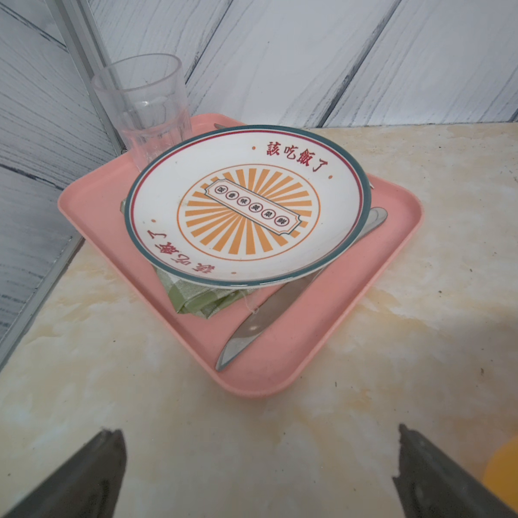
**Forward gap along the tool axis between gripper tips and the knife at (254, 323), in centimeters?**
About 9.7 cm along the axis.

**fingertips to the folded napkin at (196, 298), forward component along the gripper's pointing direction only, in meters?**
About 0.099 m, forward only.

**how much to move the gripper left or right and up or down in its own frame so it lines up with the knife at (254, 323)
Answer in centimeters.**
Move the gripper 0.7 cm to the right and 3.2 cm down.

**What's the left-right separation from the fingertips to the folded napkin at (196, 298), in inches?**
About 1.2 in to the left.

